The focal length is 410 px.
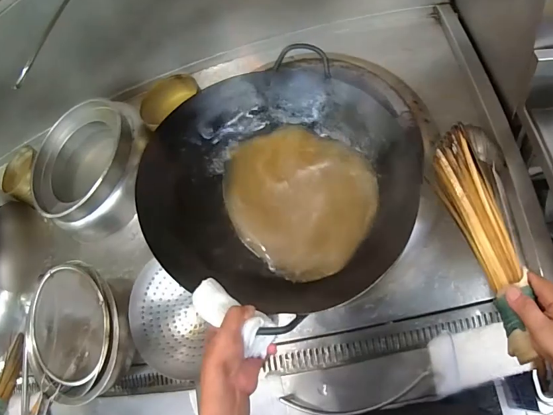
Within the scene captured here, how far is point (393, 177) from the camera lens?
0.638 meters

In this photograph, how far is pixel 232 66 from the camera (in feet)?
3.547

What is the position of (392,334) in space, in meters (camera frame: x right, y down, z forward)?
(0.214, 0.237, 0.721)

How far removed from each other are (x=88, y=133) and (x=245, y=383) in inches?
34.84

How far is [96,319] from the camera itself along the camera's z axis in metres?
0.755

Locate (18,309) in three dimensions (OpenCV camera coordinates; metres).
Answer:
(-0.757, 0.257, 0.982)

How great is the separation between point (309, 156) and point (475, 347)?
1.431ft

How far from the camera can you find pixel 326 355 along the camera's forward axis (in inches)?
28.94

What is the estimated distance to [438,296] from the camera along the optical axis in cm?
71.4

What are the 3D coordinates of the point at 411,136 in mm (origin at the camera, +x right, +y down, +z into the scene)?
(225, -124, 665)

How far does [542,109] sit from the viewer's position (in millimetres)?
651

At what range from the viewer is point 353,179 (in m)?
0.687

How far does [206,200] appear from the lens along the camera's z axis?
685mm

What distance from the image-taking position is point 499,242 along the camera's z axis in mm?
398
